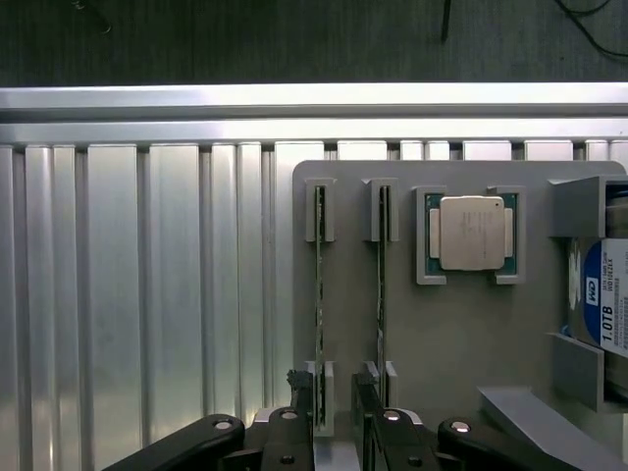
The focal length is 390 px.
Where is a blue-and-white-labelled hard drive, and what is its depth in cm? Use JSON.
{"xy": [602, 304], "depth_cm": 20.4}
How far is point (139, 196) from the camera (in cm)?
24.5
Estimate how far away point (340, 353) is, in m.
0.236
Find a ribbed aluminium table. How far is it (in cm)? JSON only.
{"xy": [118, 294], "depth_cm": 24.4}
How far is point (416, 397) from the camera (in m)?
0.237
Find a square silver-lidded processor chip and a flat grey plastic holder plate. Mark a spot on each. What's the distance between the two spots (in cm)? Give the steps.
Square silver-lidded processor chip: at (472, 233), depth: about 22.3 cm
Flat grey plastic holder plate: at (461, 344), depth: about 23.8 cm
Difference in the image plane: about 6.9 cm
Depth difference = 23.8 - 22.3 = 1.5 cm
Distance = sqrt(difference in the image plane^2 + depth difference^2) = sqrt(6.9^2 + 1.5^2) = 7.1 cm
